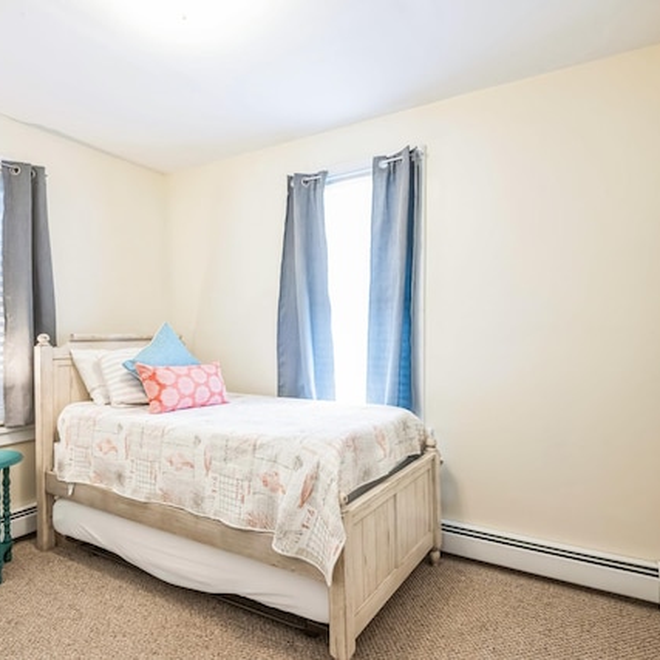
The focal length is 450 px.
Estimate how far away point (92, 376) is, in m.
2.682
